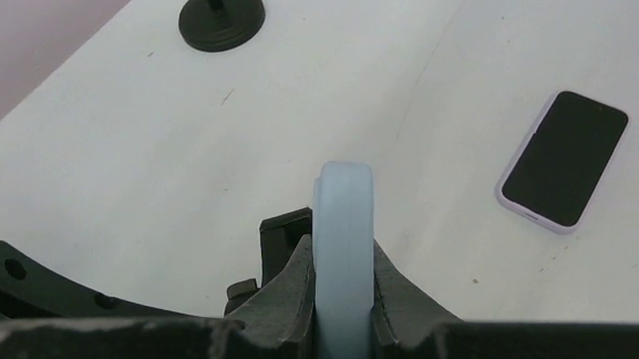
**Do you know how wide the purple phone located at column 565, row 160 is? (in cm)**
The real-world width of the purple phone located at column 565, row 160 is close to 7.5 cm.

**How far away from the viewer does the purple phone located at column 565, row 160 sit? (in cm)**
The depth of the purple phone located at column 565, row 160 is 40.0 cm.

